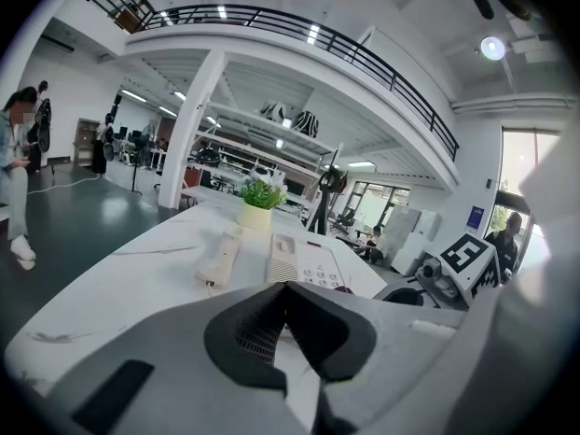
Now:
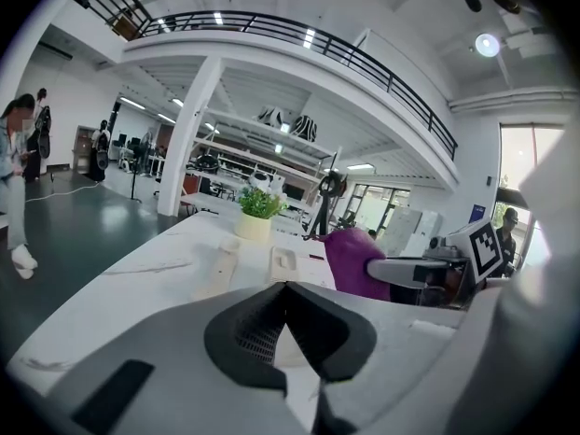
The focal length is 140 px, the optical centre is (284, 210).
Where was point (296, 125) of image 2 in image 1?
[297, 120]
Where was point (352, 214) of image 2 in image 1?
[351, 211]
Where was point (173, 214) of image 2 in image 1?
[174, 206]
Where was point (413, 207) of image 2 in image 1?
[412, 206]
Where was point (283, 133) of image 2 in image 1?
[285, 129]
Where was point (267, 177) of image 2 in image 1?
[267, 172]
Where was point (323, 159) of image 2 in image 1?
[323, 155]
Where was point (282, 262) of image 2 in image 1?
[282, 247]
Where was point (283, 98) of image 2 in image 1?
[285, 93]
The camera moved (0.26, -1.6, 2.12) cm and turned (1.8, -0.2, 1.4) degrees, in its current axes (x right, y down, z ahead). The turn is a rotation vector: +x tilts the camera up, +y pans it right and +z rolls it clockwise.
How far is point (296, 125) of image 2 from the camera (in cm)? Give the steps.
Match in image 1: (297, 120)
Lens distortion: too large to triangulate
Estimated depth: about 167.9 cm
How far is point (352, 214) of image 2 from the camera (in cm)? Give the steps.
Match in image 1: (351, 211)
Lens distortion: small
Corrected for the turn = (351, 211) rotated by (-1.8, 0.2, -1.4) degrees = (352, 214)
Disparity in x = 352 - 352 = 0 px, too small to triangulate
Estimated depth: about 450.4 cm
